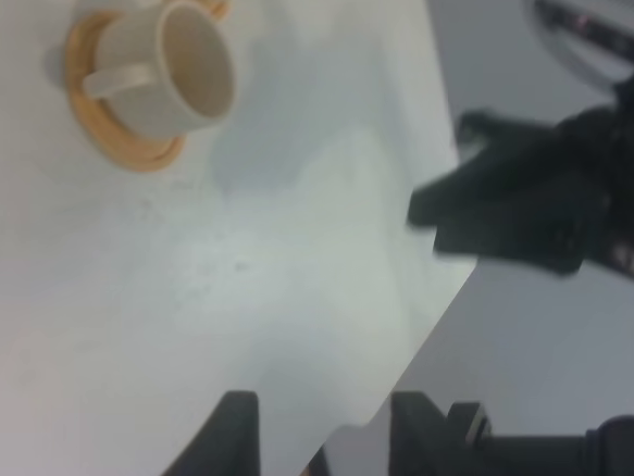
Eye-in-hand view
In the real scene, the spot at pixel (x=98, y=140) and the spot at pixel (x=537, y=289) are separated by 86 cm, point to point.
The spot at pixel (x=537, y=289) lies at roughly 102 cm from the camera.
Along the camera's viewing axis, the spot at pixel (x=98, y=140) is 28 cm out.
The spot at pixel (x=457, y=373) is more remote from the camera than the spot at pixel (x=191, y=274) by 76 cm.
From where the picture was taken, the spot at pixel (x=330, y=424) is about 45 cm away.
The spot at pixel (x=457, y=373) and the spot at pixel (x=246, y=64) sit about 81 cm from each other.
